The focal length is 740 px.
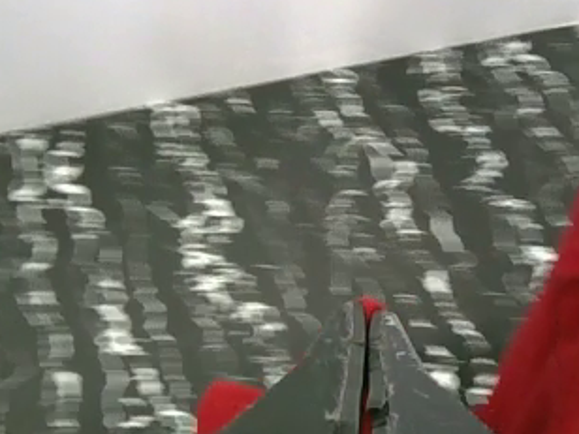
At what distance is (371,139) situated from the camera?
0.880 metres

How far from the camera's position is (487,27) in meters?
0.982

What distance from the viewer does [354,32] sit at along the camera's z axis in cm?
92.0

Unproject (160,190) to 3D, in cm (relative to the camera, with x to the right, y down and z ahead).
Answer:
(-14.0, -2.9, 83.5)

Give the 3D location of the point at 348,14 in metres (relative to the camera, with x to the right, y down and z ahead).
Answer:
(0.073, -0.247, 0.897)

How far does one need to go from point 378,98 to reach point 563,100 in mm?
242

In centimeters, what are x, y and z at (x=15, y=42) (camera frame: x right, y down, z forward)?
(-28.0, -18.0, 80.1)

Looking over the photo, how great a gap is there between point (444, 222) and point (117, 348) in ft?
1.199

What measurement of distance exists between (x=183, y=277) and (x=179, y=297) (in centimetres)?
2.5

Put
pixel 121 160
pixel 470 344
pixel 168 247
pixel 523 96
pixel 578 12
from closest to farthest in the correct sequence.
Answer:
pixel 470 344
pixel 168 247
pixel 121 160
pixel 523 96
pixel 578 12

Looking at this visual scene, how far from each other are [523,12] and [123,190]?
57.8 cm

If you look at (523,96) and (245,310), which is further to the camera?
(523,96)

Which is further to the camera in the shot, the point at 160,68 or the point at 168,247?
the point at 160,68

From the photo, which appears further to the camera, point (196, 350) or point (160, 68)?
point (160, 68)

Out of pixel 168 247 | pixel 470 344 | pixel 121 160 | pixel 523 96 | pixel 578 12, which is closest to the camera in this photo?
pixel 470 344

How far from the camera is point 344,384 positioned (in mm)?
101

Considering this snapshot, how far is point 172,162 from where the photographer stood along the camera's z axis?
2.825 ft

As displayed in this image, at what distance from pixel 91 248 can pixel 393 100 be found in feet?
1.328

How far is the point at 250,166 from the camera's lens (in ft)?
2.808

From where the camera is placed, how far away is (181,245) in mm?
789

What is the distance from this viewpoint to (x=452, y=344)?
2.328 ft

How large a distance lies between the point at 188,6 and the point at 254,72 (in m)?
0.130

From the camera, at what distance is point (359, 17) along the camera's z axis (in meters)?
0.904
